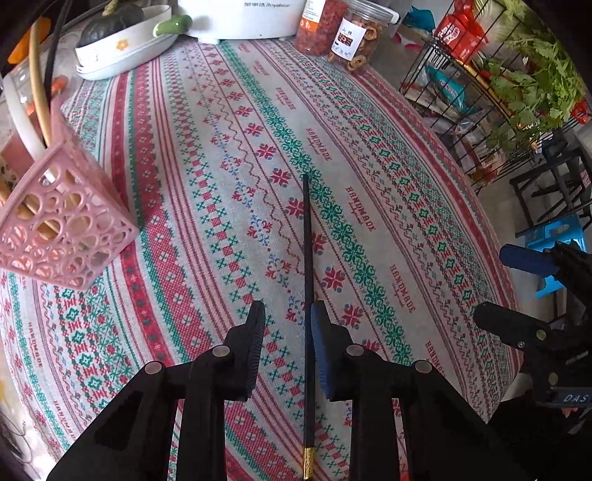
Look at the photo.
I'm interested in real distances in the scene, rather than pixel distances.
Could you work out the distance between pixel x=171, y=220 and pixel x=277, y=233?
Straight line: 0.077 metres.

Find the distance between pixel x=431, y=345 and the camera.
0.149 metres or so.

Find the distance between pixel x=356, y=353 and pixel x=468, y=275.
I get 0.183 metres.

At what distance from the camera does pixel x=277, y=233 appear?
Pixel x=277, y=233 sits about 0.156 metres away.

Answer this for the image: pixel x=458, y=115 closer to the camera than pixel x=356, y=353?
Nope

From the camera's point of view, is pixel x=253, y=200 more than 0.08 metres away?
Yep

